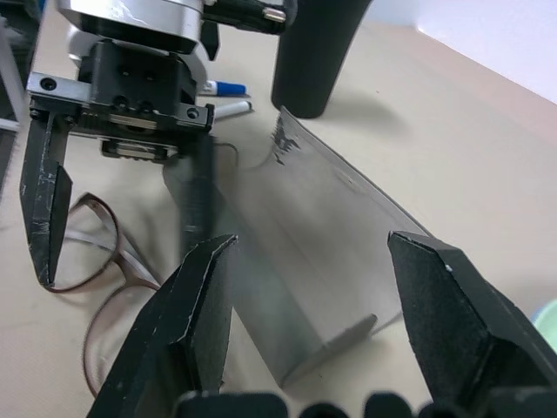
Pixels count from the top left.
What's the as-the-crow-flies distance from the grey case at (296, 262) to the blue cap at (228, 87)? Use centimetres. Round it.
That's roughly 21 cm.
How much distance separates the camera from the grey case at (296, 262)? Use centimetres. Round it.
20 cm or so.
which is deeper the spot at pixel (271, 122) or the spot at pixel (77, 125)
The spot at pixel (271, 122), by depth.
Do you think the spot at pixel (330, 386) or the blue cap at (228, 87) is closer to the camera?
That's the spot at pixel (330, 386).
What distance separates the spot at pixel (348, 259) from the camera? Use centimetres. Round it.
The depth is 21 cm.
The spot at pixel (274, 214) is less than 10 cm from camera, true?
No.
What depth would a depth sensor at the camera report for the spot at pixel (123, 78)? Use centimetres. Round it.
I'd say 13 cm.
